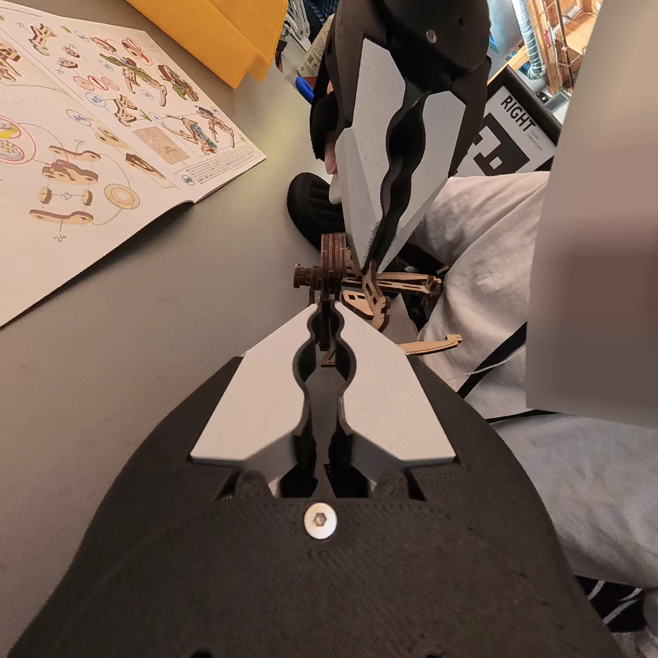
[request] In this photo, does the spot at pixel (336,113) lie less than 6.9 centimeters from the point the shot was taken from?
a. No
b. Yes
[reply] a. No
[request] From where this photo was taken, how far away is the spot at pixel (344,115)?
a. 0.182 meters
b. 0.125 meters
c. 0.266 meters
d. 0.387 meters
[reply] b. 0.125 meters
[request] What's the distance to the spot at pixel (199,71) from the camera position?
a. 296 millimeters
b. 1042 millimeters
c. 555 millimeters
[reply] a. 296 millimeters
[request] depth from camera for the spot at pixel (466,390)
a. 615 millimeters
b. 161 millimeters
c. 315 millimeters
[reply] c. 315 millimeters
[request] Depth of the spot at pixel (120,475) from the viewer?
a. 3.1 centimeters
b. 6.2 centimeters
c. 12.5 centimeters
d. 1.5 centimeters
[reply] b. 6.2 centimeters
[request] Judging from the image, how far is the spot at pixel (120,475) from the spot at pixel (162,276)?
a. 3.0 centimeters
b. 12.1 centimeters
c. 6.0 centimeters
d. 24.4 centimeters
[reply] b. 12.1 centimeters
